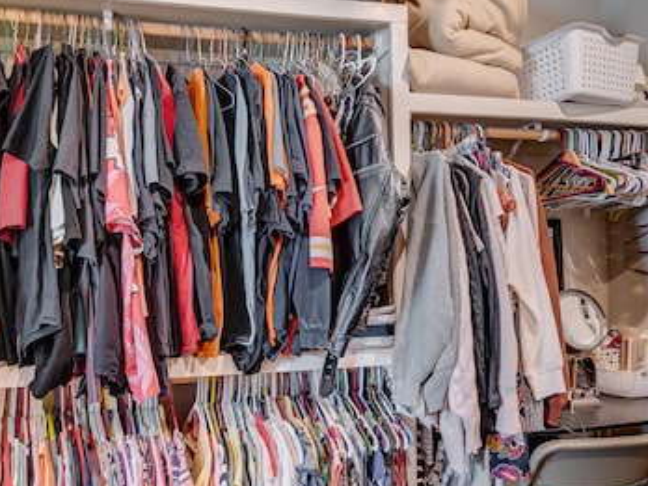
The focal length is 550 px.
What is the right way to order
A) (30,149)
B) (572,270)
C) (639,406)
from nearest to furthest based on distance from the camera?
(30,149) < (639,406) < (572,270)

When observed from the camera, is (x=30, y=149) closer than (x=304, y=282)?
Yes

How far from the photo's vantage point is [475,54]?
194 centimetres

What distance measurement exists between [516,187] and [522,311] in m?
0.37

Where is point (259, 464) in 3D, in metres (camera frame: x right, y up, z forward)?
(-0.18, -0.61, 1.44)

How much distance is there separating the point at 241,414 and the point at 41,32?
4.13 ft

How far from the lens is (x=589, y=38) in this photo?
198cm

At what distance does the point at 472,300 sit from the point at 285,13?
94cm

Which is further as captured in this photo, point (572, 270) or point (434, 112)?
point (572, 270)

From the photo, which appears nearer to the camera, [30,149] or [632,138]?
[30,149]

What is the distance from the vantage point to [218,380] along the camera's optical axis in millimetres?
1609

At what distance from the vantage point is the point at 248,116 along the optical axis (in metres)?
1.41

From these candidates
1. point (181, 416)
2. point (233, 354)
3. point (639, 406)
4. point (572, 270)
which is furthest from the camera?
point (572, 270)

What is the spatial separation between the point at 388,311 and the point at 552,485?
0.68 metres

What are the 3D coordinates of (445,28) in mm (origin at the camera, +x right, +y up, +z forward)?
(376, 674, 1870)

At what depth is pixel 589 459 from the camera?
1.58 metres

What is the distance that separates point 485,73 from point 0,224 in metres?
1.57

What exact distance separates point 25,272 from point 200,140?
0.51 metres

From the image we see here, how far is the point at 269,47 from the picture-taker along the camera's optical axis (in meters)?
1.76

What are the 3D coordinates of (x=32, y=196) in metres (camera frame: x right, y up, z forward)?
(-0.65, 0.10, 1.16)

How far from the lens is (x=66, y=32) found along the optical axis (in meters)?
1.57

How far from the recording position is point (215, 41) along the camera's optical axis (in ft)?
5.45

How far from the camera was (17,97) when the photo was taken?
1234 millimetres
